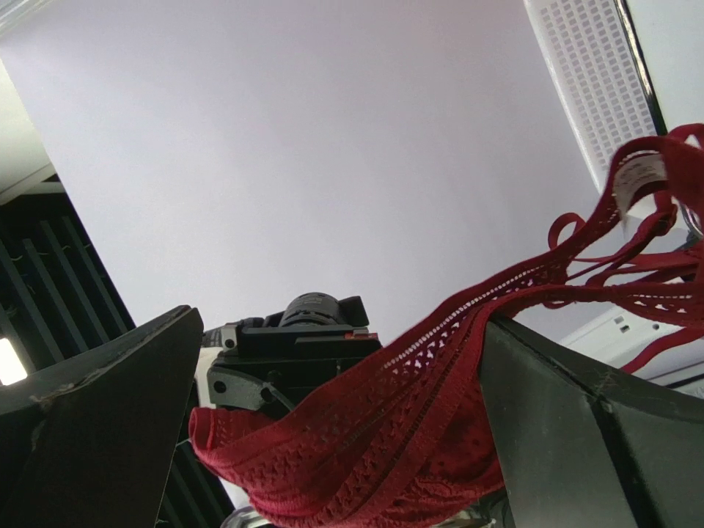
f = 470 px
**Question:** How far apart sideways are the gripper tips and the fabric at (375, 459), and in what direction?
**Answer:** 14 mm right, approximately.

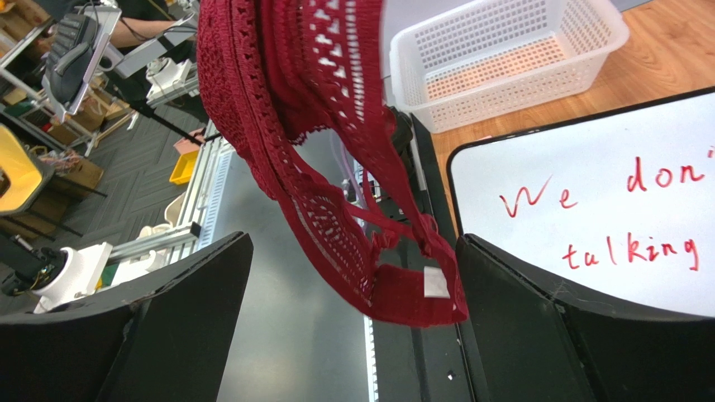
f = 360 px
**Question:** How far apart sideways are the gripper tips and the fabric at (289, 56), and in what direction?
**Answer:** 21 mm left, approximately.

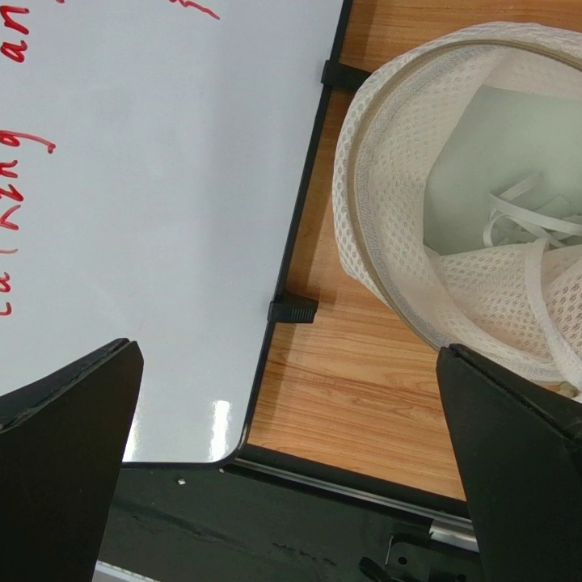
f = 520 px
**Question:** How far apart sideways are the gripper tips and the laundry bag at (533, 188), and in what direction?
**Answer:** 125 mm right, approximately.

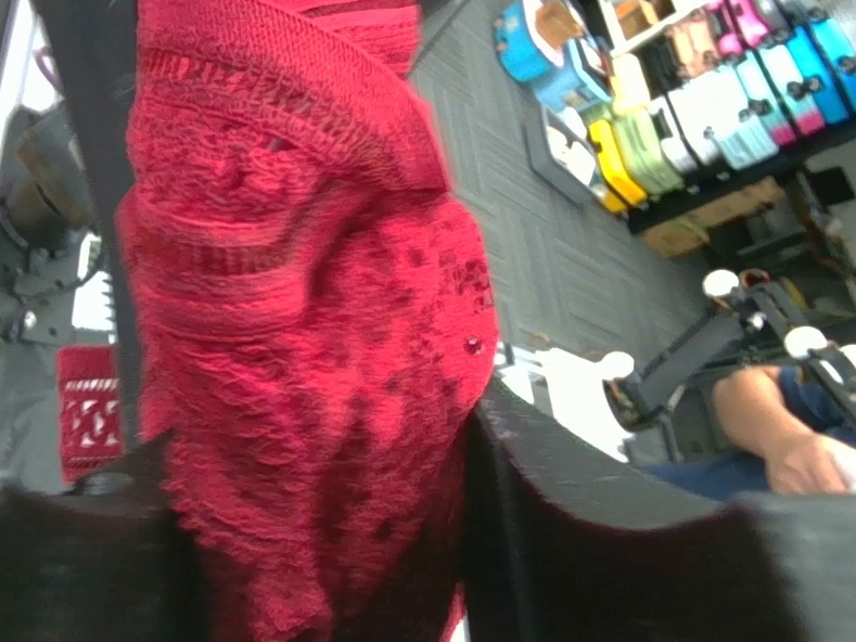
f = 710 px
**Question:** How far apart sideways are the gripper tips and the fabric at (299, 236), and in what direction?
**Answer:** 7 mm left, approximately.

